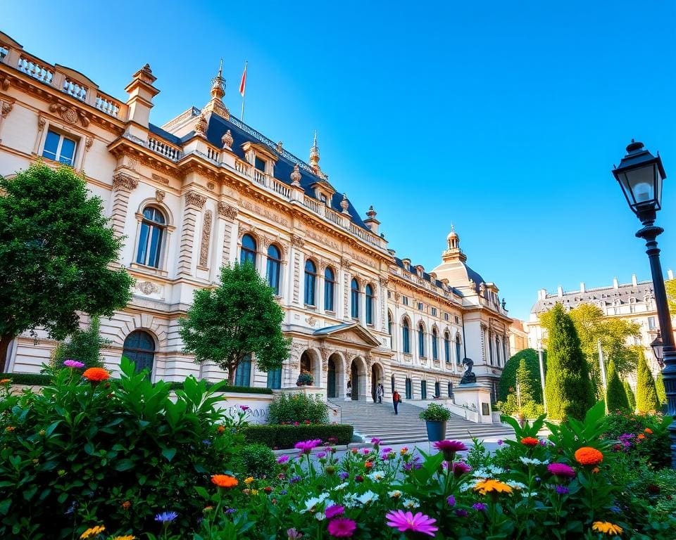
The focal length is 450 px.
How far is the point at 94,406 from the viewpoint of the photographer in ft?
9.82

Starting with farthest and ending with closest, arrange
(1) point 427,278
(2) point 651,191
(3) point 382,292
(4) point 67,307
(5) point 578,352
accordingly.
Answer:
(1) point 427,278
(3) point 382,292
(5) point 578,352
(4) point 67,307
(2) point 651,191

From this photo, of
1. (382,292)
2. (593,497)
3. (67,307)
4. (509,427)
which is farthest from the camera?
(382,292)

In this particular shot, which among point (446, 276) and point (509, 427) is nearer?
point (509, 427)

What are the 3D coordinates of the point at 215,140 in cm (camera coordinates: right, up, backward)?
(-747, 786, -2747)

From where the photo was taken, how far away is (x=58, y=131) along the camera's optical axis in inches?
775

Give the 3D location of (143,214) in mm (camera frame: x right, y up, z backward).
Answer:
(-9484, 2727, -22000)

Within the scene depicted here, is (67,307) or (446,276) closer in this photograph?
(67,307)

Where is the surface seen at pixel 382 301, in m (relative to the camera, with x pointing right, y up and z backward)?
(3.54, -2.58, -36.31)

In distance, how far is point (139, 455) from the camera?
2932 mm

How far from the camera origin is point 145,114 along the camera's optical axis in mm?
22844

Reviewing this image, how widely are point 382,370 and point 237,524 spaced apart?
3265 centimetres

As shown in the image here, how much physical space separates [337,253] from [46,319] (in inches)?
811

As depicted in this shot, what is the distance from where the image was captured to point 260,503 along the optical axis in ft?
8.98

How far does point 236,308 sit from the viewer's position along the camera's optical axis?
18047 mm

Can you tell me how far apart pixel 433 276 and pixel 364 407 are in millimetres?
27296

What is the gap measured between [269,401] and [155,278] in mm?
8244

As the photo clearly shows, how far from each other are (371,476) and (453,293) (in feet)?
172

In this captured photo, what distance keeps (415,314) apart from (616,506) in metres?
42.7

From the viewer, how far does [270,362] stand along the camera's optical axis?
1833 centimetres

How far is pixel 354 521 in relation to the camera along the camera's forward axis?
227cm

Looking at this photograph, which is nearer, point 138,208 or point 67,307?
point 67,307

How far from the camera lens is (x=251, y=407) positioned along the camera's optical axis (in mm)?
17406
